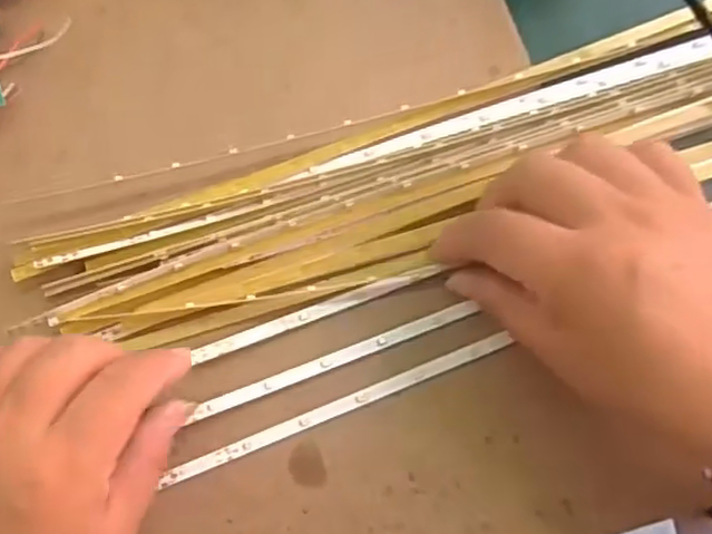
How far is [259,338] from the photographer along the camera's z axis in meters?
0.31

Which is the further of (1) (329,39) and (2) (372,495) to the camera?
(1) (329,39)

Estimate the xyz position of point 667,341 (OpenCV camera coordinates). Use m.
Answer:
(0.096, 0.026, 0.272)

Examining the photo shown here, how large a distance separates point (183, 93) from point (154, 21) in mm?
39

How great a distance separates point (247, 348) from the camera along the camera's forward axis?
0.31 meters

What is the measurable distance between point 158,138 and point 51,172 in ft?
0.16

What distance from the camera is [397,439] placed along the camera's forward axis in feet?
1.04

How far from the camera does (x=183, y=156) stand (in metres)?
0.32

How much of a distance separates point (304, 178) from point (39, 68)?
5.23 inches

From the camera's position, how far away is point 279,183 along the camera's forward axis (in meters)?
0.33

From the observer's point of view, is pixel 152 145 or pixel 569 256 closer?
pixel 569 256

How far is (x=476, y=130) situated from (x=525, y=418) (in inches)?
4.81

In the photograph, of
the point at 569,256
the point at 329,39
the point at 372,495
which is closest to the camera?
the point at 569,256

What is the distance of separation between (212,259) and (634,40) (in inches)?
8.09

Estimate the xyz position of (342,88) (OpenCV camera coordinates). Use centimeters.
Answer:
(-0.9, -7.7, 34.4)

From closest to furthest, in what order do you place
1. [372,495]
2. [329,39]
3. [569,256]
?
1. [569,256]
2. [372,495]
3. [329,39]

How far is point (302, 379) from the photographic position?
0.32m

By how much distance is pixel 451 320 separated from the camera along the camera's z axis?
0.33 meters

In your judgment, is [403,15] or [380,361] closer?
[380,361]

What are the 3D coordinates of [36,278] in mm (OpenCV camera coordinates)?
(-136, 4, 300)

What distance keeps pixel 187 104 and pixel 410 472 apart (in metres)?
0.18

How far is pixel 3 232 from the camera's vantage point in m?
0.30

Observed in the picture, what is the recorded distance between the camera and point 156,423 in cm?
25.7
